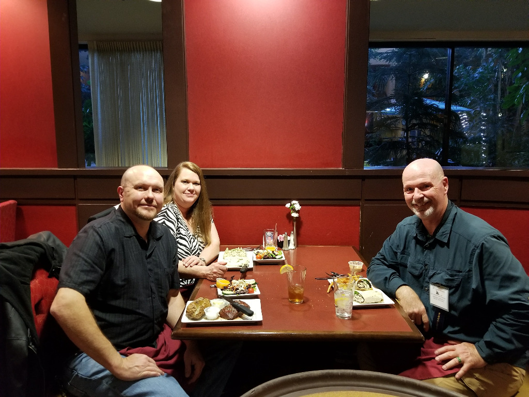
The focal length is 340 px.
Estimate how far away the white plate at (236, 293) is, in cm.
163.6
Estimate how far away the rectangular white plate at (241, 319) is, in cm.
138.5
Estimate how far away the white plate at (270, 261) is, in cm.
220.7
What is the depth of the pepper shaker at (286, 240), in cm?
260.2
